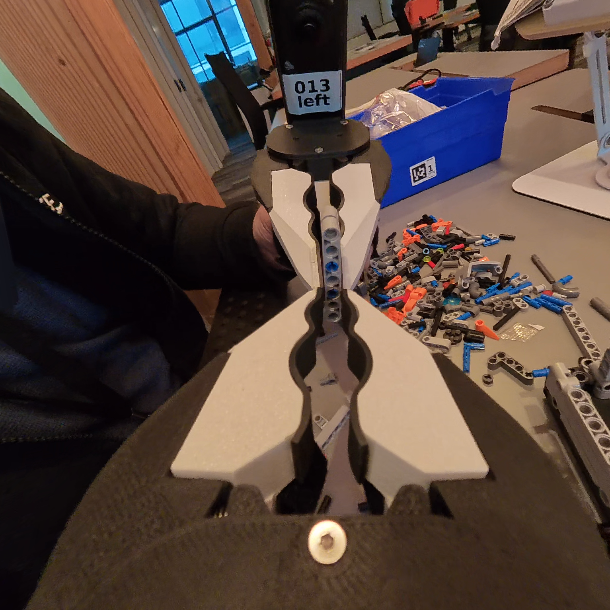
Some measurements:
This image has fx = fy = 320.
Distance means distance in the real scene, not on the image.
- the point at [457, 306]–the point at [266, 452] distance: 27.1 centimetres
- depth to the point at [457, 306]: 28.9 centimetres
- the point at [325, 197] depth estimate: 23.2 centimetres
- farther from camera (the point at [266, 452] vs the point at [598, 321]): the point at [598, 321]
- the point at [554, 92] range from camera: 62.5 centimetres
